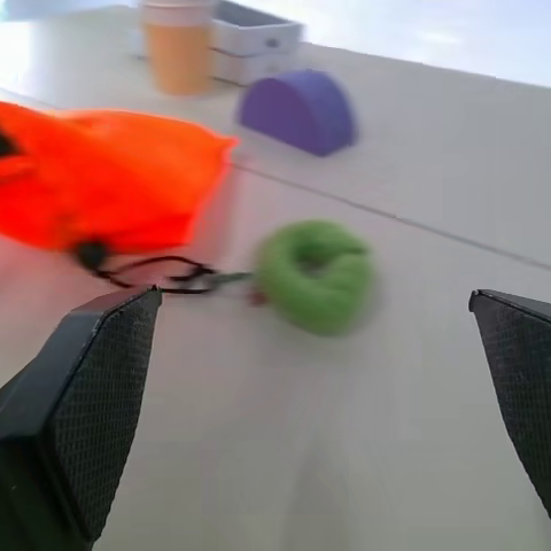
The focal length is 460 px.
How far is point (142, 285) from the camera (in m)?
0.24
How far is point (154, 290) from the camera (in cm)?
10.0
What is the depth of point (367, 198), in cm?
31.3
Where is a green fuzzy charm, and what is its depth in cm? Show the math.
Location: (315, 269)
Opposite edges: (266, 241), (363, 306)
Size in the image = √((363 − 266)² + (306 − 241)²) = 117 px
Actual size ≈ 5.8 cm
Depth = focal length × actual size / size in the image = 460 × 5.8 / 117 = 22.8 cm
